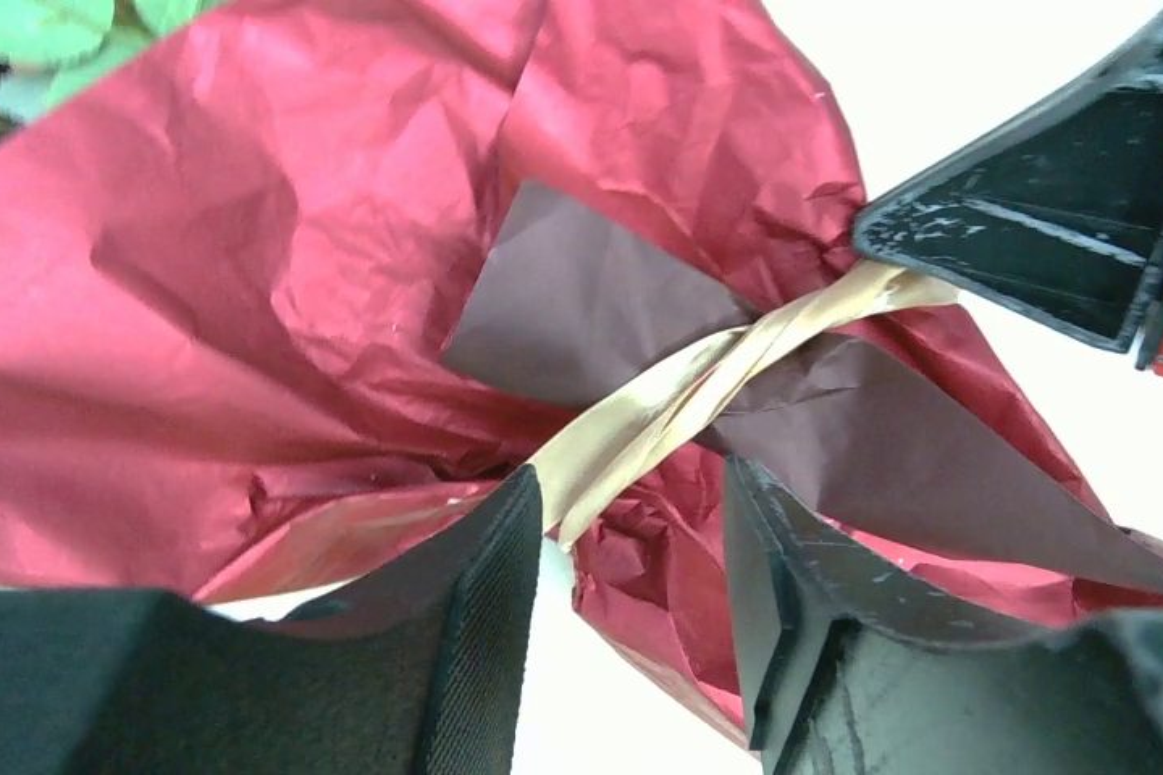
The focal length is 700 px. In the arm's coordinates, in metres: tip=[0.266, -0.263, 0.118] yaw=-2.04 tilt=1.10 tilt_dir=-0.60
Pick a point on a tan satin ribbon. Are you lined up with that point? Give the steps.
Tan satin ribbon: at (664, 407)
Spot straight below the gripper: (597, 492)
Offset right in the image ≈ 0.016 m
Offset up in the image ≈ 0.022 m
Image right, in the arm's axes = (cos(yaw), sin(yaw)) = (cos(-2.04), sin(-2.04)) = (-0.452, -0.892)
Image up, in the arm's axes = (-sin(yaw), cos(yaw)) = (0.892, -0.452)
Move = offset right · image right + offset up · image up = 0.016 · (-0.452, -0.892) + 0.022 · (0.892, -0.452) = (0.012, -0.024) m
Target = tip + move = (0.266, -0.263) + (0.012, -0.024) = (0.278, -0.287) m
Distance to move = √(0.012² + (-0.024)²) = 0.027 m
Lined up (within 0.02 m)? 0.027 ≥ 0.02, so no
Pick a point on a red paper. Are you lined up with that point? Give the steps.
Red paper: at (222, 234)
Spot straight below the gripper: (597, 492)
Offset right in the image ≈ -0.097 m
Offset up in the image ≈ 0.059 m
Image right, in the arm's axes = (cos(yaw), sin(yaw)) = (cos(-2.04), sin(-2.04)) = (-0.452, -0.892)
Image up, in the arm's axes = (-sin(yaw), cos(yaw)) = (0.892, -0.452)
Move = offset right · image right + offset up · image up = -0.097 · (-0.452, -0.892) + 0.059 · (0.892, -0.452) = (0.096, 0.060) m
Target = tip + move = (0.266, -0.263) + (0.096, 0.060) = (0.362, -0.203) m
Distance to move = √(0.096² + 0.060²) = 0.113 m
Lined up (within 0.02 m)? 0.113 ≥ 0.02, so no
